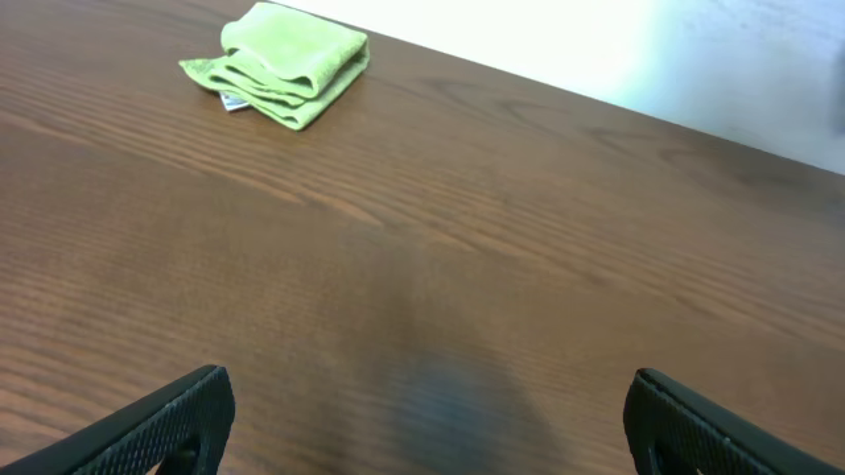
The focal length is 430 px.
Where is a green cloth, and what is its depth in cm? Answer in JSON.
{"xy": [295, 60], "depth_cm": 38.8}
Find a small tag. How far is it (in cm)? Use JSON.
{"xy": [233, 103], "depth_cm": 36.5}
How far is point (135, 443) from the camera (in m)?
0.065
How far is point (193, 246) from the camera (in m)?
0.267
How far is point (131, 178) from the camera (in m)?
0.291
